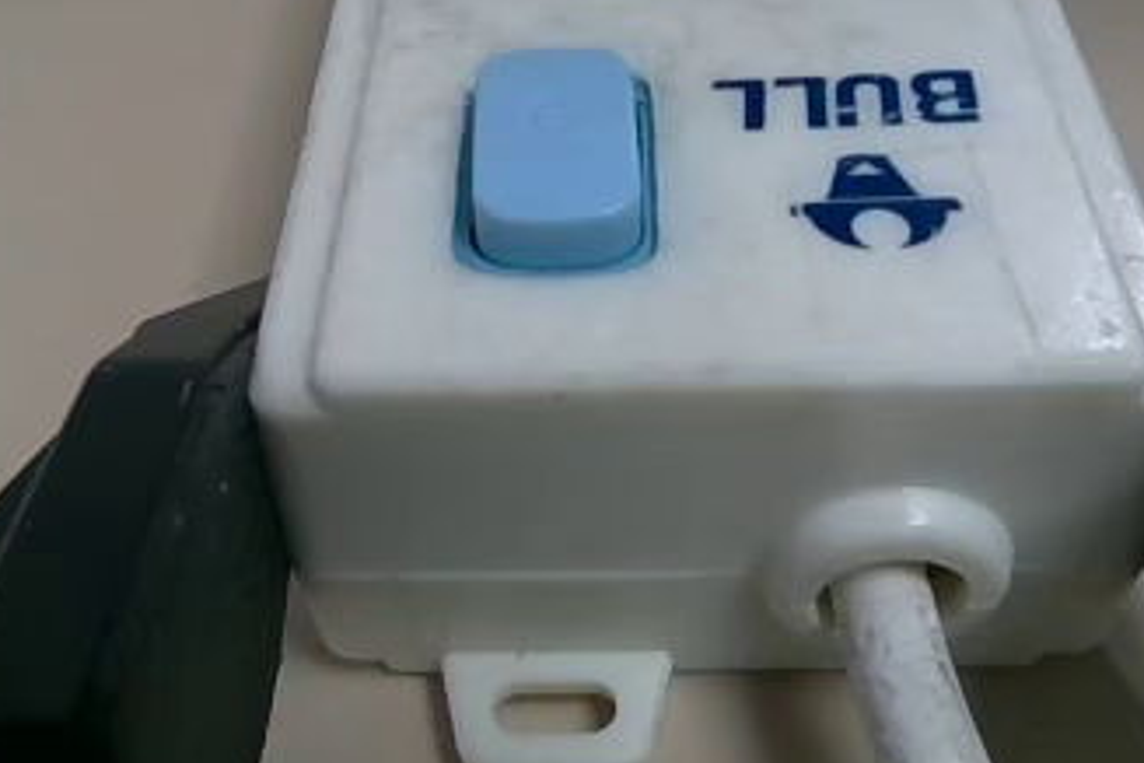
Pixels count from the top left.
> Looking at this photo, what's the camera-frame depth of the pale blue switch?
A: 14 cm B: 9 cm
B: 9 cm
